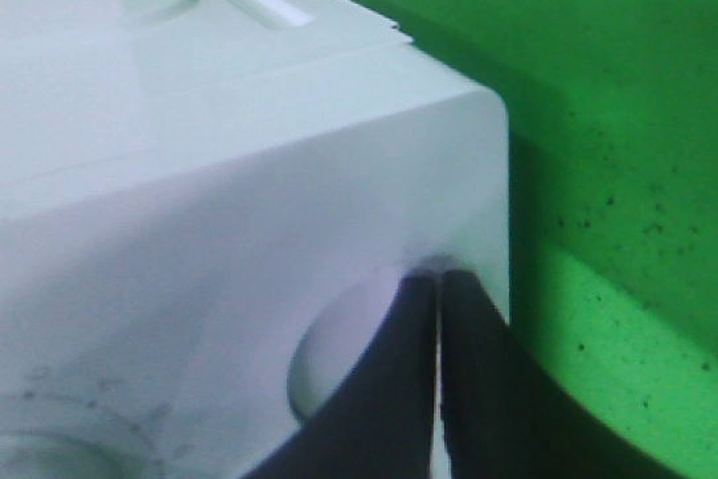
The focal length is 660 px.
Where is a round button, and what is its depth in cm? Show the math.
Position in the image: (337, 355)
Opposite edges: (291, 405), (386, 267)
Size in pixels = sqrt((386 - 291)^2 + (405 - 267)^2) = 168 px
Physical size: about 2.7 cm
Depth = focal length * physical size / size in pixels = 660 * 2.7 / 168 = 10.6 cm
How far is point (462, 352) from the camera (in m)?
0.090
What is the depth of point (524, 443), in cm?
6.8
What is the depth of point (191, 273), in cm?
9.3
